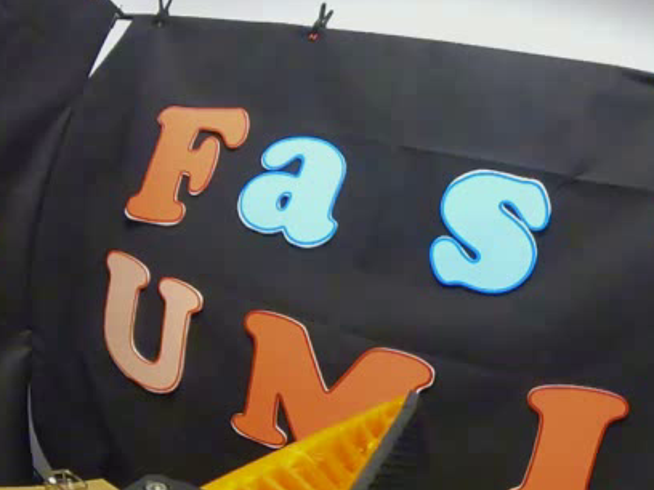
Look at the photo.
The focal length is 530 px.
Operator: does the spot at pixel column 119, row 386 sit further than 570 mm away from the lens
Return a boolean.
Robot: true
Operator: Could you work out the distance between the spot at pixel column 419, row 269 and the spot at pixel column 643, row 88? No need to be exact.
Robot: 455 mm
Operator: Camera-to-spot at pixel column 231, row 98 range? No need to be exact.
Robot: 917 mm
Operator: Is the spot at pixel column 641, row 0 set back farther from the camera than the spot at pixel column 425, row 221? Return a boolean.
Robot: true
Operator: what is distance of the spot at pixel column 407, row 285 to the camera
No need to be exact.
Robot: 701 mm
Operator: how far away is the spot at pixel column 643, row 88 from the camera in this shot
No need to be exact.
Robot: 646 mm
